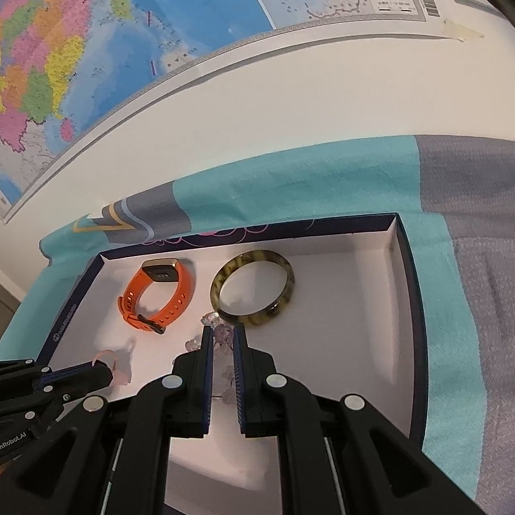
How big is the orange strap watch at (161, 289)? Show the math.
Real span ≈ 6.5 cm
Opposite edges: (134, 327), (181, 263)
Span in pixels = √((181 − 134)² + (327 − 263)²) = 79 px
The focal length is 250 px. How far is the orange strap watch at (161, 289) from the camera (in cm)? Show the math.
Depth = focal length × real span / span in pixels = 250 × 6.5 / 79 = 20.6 cm
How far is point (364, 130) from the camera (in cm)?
17.2
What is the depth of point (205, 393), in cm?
7.4
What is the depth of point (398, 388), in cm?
9.5
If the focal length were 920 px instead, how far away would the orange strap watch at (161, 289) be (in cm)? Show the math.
Depth = focal length × real span / span in pixels = 920 × 6.5 / 79 = 75.7 cm
